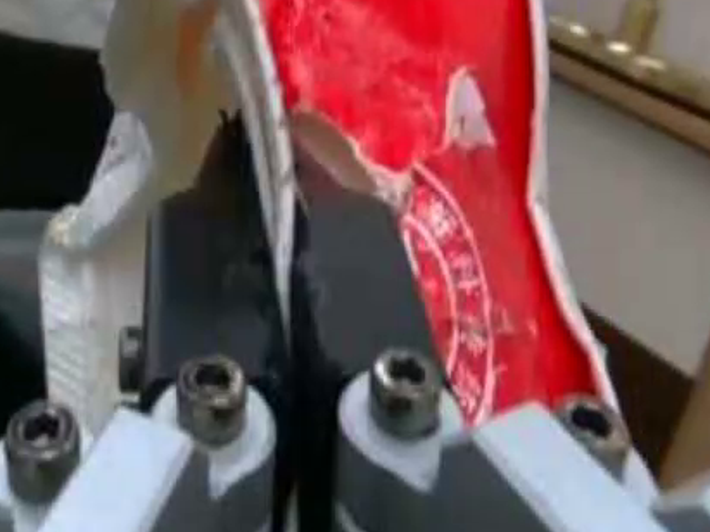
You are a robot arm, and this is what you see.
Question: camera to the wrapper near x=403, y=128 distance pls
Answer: It's 149mm away.

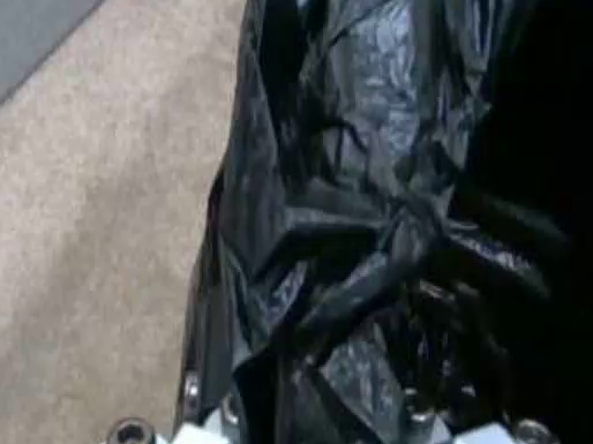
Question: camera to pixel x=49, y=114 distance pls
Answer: It's 541mm away.

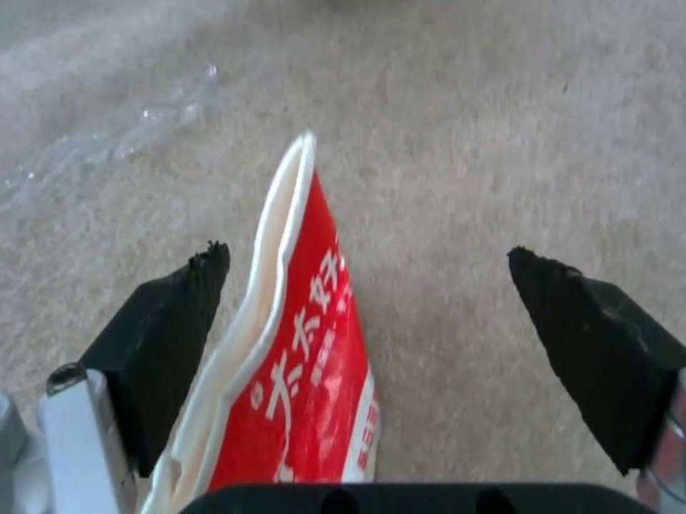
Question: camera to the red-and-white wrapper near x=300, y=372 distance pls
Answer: It's 134mm away.

